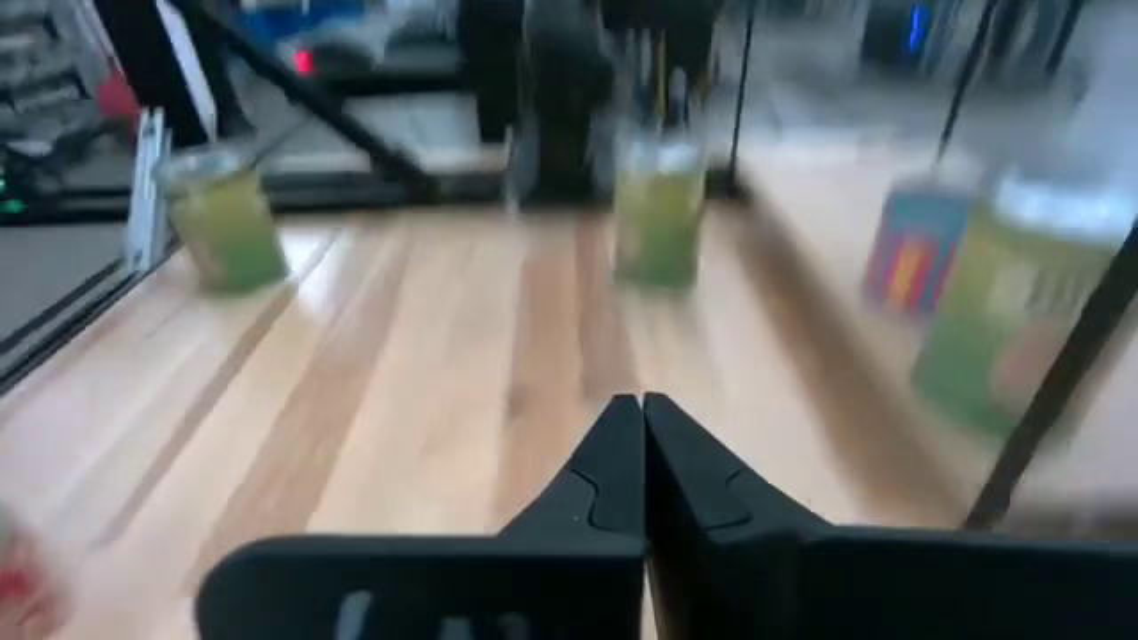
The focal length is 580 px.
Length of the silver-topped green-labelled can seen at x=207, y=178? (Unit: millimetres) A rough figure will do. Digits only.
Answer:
109
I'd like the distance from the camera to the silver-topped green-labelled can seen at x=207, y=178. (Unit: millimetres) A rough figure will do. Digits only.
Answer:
405
